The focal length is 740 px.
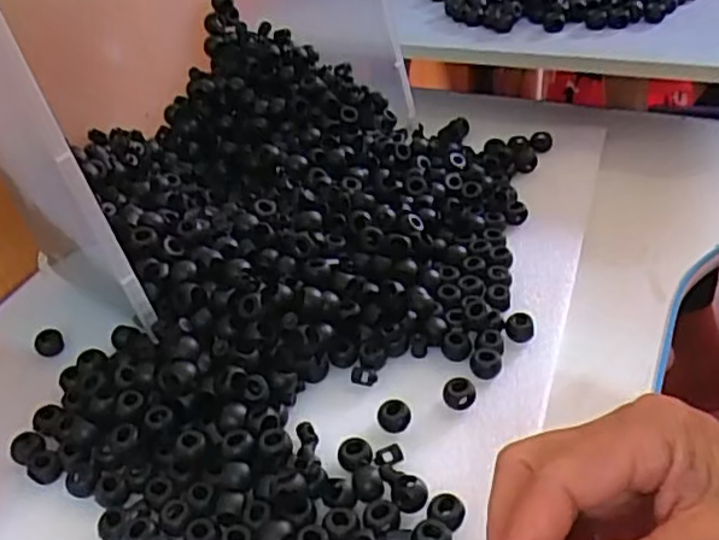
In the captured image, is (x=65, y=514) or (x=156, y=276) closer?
(x=65, y=514)

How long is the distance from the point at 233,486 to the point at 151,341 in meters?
0.11

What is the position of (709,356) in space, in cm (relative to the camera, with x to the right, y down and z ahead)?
(49.0, 12.1, 104.0)

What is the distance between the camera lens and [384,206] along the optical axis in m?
0.50

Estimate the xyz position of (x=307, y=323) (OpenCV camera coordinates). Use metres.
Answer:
(-0.030, 0.031, 0.430)

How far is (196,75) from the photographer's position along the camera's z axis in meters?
0.60

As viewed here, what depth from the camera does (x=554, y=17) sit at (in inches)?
25.71

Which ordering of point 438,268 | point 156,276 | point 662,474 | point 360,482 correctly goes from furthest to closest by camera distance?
point 438,268 > point 156,276 > point 360,482 > point 662,474

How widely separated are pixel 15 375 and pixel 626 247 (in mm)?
410

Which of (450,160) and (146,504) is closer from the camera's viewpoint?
(146,504)

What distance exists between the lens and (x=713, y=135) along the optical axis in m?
0.62

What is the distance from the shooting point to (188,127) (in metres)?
0.59

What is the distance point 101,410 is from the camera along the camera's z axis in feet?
1.34

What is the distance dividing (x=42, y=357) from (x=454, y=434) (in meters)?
0.27

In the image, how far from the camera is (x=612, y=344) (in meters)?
0.45

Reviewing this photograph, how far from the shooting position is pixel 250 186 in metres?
0.54

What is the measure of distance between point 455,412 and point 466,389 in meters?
0.01

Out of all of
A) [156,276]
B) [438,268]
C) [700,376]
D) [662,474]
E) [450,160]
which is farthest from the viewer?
[700,376]

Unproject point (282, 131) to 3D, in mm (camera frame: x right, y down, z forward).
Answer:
(-59, -107, 575)

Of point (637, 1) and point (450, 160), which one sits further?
point (637, 1)

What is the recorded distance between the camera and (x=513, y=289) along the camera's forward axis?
476 mm

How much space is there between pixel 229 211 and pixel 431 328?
6.47 inches

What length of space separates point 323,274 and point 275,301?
37mm
